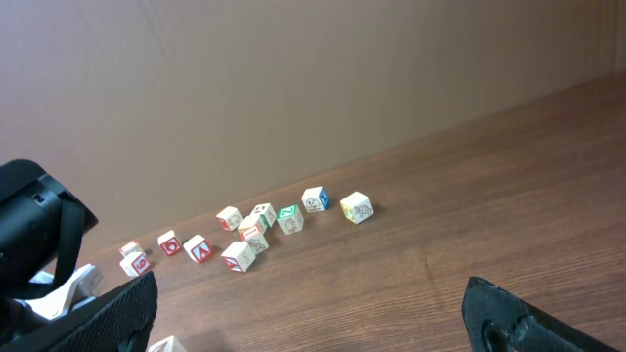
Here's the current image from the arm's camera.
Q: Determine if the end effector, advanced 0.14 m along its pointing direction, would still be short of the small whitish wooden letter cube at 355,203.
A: Yes
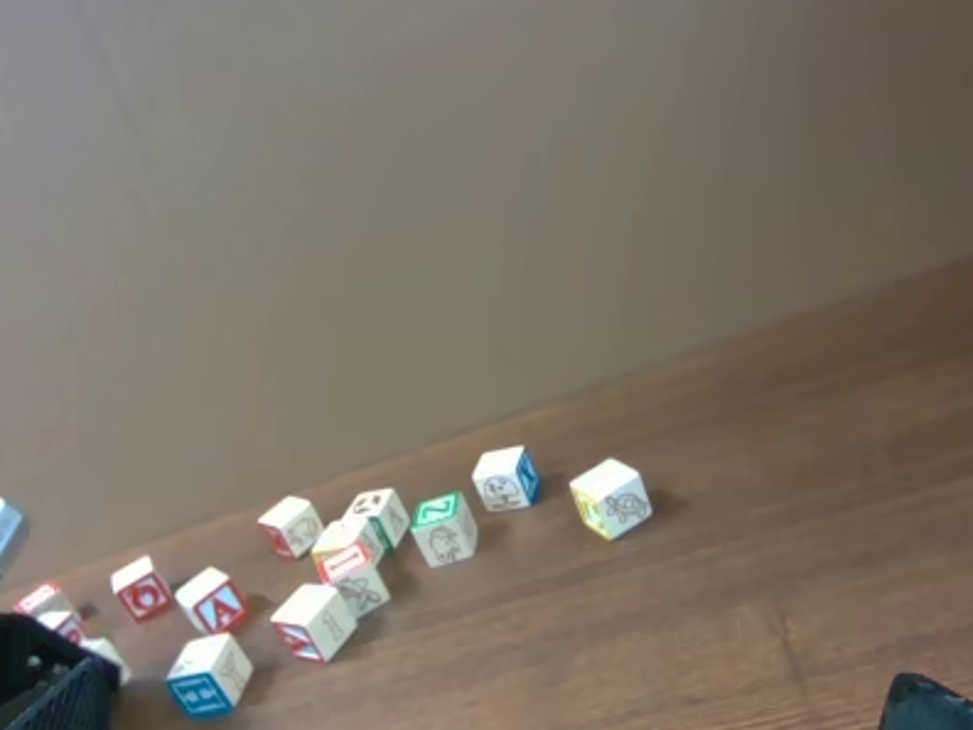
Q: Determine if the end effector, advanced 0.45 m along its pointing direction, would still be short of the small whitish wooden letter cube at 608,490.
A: No
